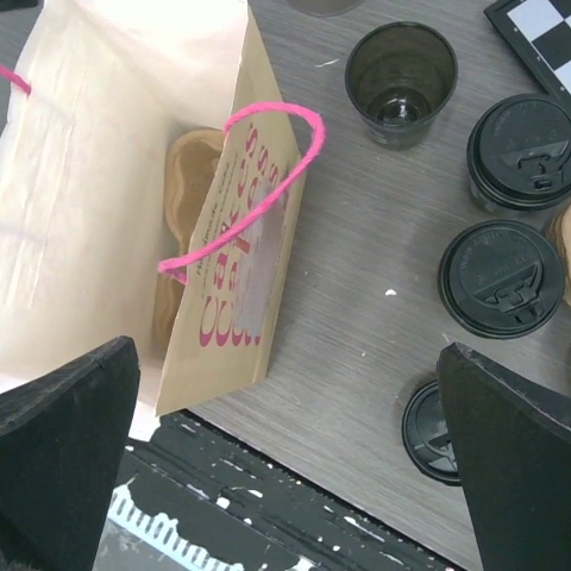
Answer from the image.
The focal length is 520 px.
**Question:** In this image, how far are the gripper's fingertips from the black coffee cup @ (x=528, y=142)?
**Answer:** roughly 31.9 centimetres

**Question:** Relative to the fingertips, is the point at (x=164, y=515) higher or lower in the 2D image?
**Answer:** lower

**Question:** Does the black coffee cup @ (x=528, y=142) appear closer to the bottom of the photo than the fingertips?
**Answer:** no

